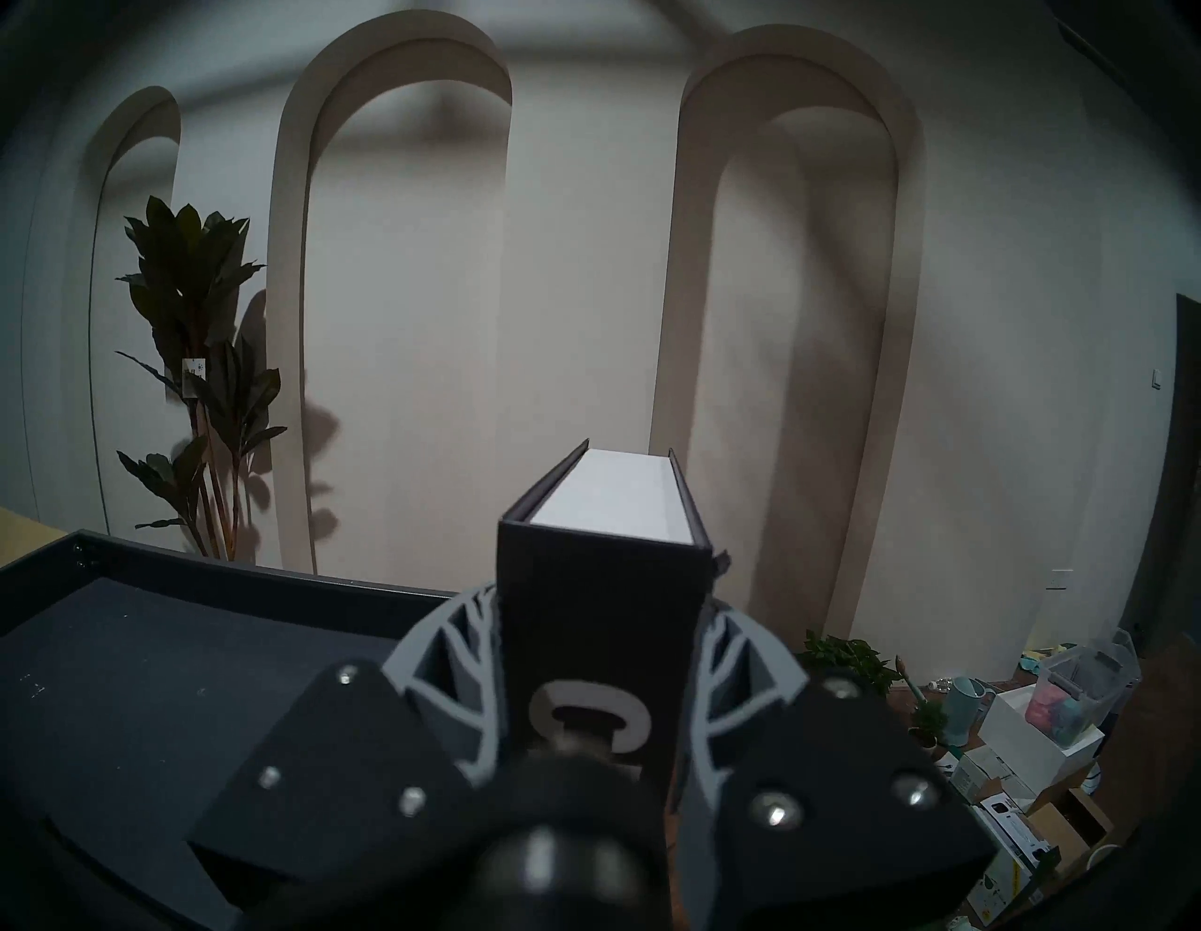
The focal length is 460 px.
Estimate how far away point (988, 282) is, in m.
1.24
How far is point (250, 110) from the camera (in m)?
1.22
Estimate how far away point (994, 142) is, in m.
1.13
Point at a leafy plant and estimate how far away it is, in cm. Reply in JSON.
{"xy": [823, 651], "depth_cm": 146.3}
